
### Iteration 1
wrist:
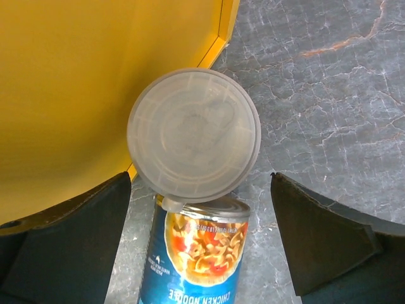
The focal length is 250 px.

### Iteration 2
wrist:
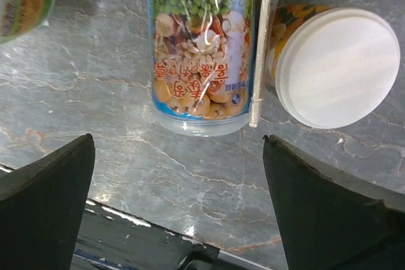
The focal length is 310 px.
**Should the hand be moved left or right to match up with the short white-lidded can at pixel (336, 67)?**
right


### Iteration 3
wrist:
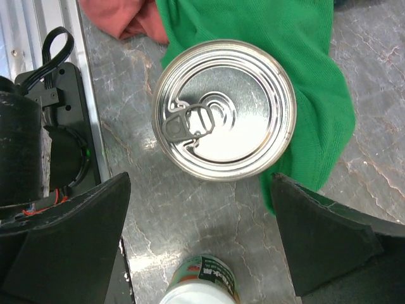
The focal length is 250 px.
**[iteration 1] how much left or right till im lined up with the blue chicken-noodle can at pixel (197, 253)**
0.2cm left

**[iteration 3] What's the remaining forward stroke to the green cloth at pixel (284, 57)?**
approx. 12.2cm

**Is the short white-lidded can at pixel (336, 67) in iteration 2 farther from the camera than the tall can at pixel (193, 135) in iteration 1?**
yes

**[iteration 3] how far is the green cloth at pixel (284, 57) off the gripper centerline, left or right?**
7.6cm right

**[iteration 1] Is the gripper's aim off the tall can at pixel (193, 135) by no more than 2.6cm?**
no

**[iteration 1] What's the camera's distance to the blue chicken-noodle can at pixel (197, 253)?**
approx. 17.8cm

